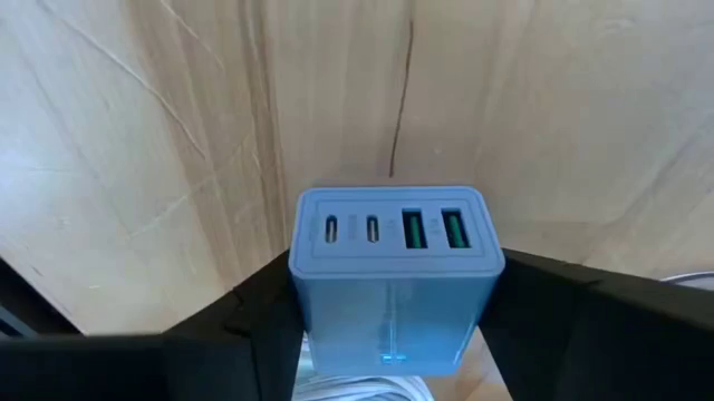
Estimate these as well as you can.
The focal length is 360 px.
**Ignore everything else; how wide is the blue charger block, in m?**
0.042

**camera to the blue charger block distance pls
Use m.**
0.074

